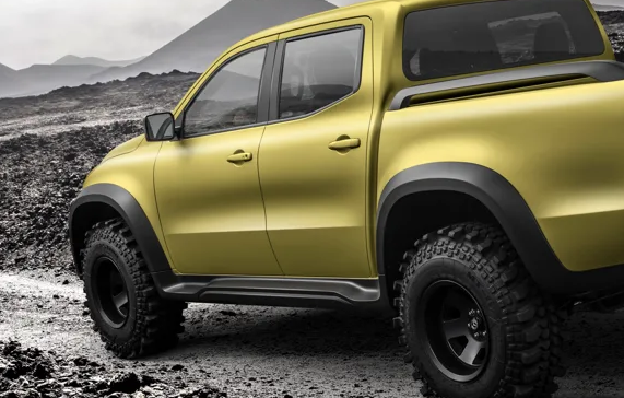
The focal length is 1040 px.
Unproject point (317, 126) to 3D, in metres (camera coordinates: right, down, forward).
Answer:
(0.03, -0.37, 5.37)

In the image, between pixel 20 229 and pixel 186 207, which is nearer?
pixel 186 207

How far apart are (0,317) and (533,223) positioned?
5.96 metres

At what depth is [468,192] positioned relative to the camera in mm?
4396

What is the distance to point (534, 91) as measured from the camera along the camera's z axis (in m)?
4.24

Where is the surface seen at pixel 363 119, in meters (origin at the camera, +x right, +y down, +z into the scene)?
(0.25, -0.38, 5.07)

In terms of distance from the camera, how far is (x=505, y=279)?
4.35 m

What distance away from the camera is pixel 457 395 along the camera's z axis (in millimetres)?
4693

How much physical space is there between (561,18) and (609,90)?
71.9 inches

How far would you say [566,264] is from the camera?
4.21m

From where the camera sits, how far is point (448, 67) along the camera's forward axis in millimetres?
5199

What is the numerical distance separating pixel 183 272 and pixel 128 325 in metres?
0.67

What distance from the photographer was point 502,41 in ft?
17.8

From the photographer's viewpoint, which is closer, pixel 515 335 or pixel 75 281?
pixel 515 335

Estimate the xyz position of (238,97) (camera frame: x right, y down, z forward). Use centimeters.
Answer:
(-42, -58, 611)

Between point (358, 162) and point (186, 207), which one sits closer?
point (358, 162)

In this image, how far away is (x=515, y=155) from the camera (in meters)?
4.24

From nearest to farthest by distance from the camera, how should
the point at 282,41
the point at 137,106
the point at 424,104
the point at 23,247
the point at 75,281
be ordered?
the point at 424,104
the point at 282,41
the point at 75,281
the point at 23,247
the point at 137,106

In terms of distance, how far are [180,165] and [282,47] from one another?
1073 millimetres

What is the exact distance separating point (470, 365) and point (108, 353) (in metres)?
3.33

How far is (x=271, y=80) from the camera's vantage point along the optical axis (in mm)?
5852

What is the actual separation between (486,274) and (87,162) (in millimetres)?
18672

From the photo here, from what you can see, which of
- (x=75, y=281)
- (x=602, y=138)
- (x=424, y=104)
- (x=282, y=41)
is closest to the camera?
(x=602, y=138)
